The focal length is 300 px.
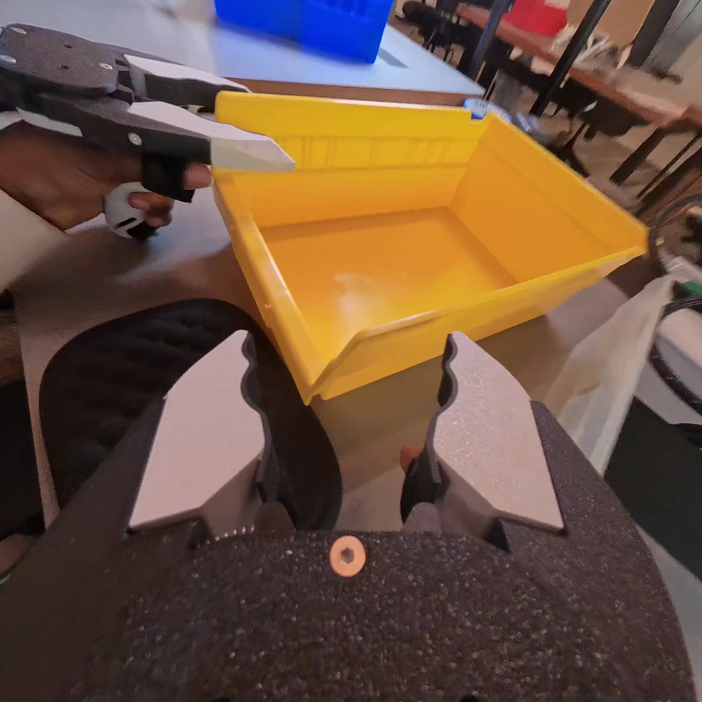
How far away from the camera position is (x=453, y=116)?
29.2 centimetres

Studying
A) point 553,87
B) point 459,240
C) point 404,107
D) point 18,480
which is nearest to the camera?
point 18,480

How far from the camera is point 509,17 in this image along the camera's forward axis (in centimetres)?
153.9

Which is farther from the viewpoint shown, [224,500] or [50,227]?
[50,227]

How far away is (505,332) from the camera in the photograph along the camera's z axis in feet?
0.955

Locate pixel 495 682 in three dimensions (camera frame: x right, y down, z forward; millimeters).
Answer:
(19, 42, 38)

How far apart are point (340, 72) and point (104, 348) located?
0.540 metres

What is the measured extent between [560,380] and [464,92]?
23.81 inches

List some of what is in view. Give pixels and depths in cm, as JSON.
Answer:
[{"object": "yellow bin", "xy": [382, 270], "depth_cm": 29.6}]

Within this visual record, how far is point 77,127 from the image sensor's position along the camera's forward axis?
15.3 centimetres

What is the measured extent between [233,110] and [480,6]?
2.622m

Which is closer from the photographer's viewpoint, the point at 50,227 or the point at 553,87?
the point at 50,227

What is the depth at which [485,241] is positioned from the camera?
1.156 feet

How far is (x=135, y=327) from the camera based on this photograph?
189 millimetres

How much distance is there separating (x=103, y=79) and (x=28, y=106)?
0.127 feet

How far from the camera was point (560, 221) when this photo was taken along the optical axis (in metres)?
0.280

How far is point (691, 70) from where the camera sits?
400.7 cm

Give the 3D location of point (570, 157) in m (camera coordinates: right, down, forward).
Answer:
(1.616, -1.424, 2.180)
